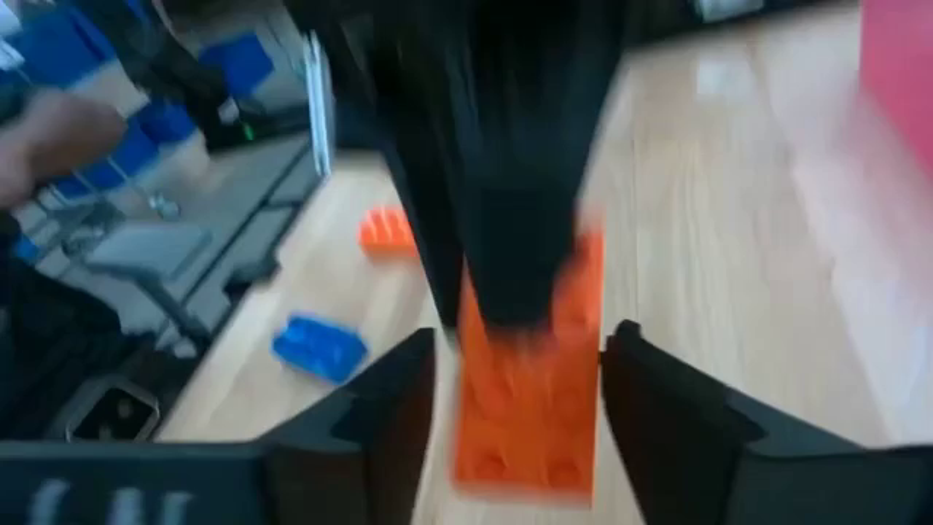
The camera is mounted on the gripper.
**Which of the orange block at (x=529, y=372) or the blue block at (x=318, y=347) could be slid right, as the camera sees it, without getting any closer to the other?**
The orange block.

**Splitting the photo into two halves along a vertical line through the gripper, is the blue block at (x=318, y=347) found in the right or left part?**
Left.

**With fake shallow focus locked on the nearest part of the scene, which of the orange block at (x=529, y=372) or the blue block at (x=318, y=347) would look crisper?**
The orange block.

